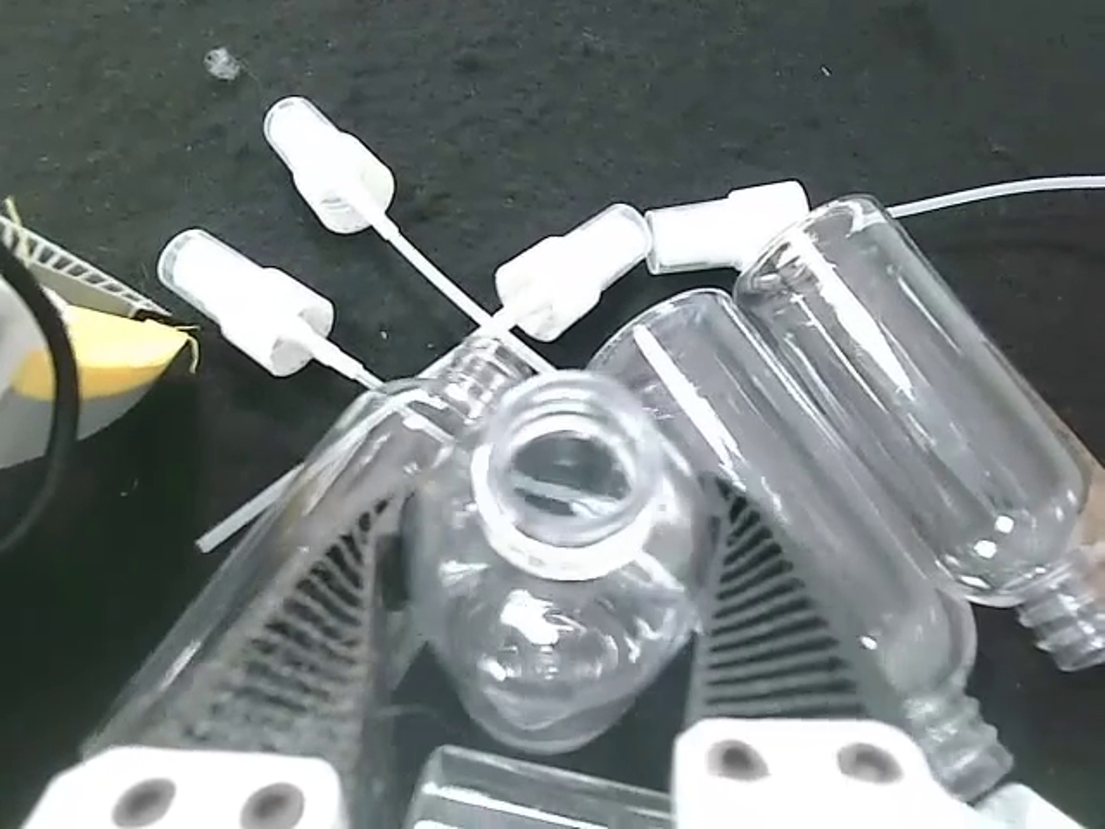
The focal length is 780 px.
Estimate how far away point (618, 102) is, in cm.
24.5
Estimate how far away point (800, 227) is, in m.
0.179
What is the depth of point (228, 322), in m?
0.189
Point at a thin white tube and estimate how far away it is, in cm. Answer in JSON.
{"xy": [1060, 182], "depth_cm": 23.3}
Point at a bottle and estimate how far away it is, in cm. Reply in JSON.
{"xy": [857, 315], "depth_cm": 16.9}
